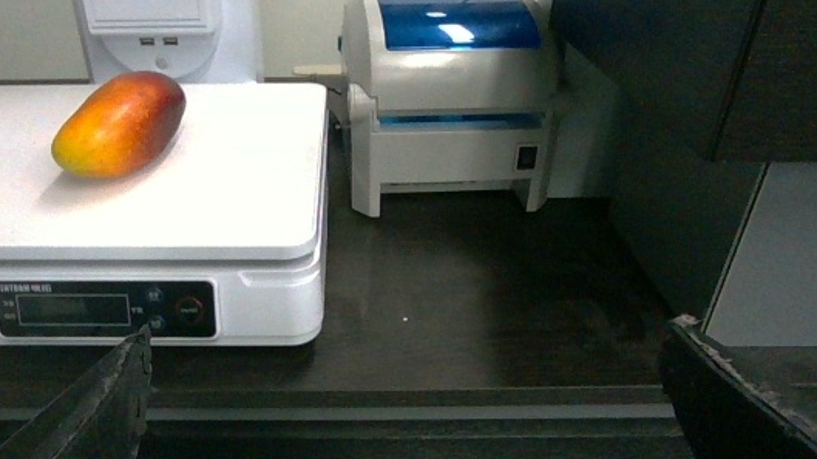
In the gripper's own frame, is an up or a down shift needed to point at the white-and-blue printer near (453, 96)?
down
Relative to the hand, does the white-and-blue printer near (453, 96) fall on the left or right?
right
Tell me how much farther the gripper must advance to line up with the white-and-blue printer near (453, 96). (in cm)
40.1 cm
